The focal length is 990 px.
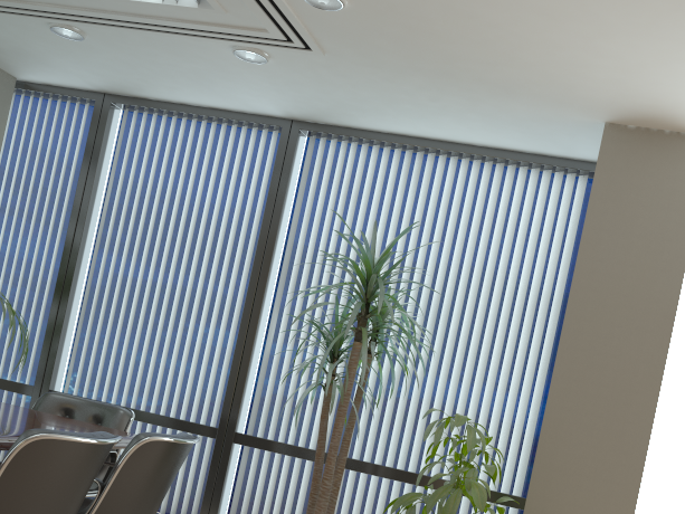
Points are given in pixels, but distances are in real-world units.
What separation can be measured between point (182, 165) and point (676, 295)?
381 centimetres

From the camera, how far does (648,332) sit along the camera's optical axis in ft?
17.8

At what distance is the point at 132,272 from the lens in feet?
24.5

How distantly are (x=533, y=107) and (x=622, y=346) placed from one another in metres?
1.47

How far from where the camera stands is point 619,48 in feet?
15.4

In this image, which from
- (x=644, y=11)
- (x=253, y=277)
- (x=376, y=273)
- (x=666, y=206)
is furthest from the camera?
(x=253, y=277)

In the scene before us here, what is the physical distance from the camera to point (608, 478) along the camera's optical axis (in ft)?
17.5

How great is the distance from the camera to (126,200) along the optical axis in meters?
7.61

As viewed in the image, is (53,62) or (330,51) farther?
(53,62)

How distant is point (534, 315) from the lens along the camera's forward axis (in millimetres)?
6632

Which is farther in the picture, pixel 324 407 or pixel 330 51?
pixel 324 407

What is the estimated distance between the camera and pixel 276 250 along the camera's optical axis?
7.14m

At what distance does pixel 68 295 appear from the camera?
24.5ft

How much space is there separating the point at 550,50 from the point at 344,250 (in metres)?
2.53

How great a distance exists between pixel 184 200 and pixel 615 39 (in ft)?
12.6

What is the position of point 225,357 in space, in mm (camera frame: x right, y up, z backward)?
(-852, -728, -7179)

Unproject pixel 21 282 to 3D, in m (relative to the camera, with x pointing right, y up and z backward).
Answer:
(-2.45, -0.20, -7.72)

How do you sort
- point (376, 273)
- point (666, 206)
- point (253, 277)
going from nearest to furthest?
point (666, 206)
point (376, 273)
point (253, 277)

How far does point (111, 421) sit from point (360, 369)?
1.85 m

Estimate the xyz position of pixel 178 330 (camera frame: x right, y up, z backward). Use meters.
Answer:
(-1.21, -0.54, -7.33)

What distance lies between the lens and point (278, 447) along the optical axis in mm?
6822

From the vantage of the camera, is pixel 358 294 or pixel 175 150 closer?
pixel 358 294

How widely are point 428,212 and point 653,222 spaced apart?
1.81 meters
